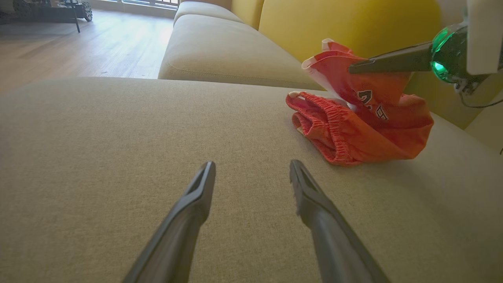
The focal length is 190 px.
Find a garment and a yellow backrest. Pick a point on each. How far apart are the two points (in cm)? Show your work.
Garment: pixel (362, 125), depth ≈ 23.4 cm
Yellow backrest: pixel (346, 24), depth ≈ 65.1 cm
Gap across the image ≈ 44.9 cm
Depth gap = 65.1 − 23.4 = 41.7 cm
Straight-line distance = √(gap across the image² + depth gap²) = √(44.9² + 41.7²) = 61.3 cm
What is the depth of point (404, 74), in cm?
22.2
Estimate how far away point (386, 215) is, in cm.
21.3
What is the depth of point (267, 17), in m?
1.309
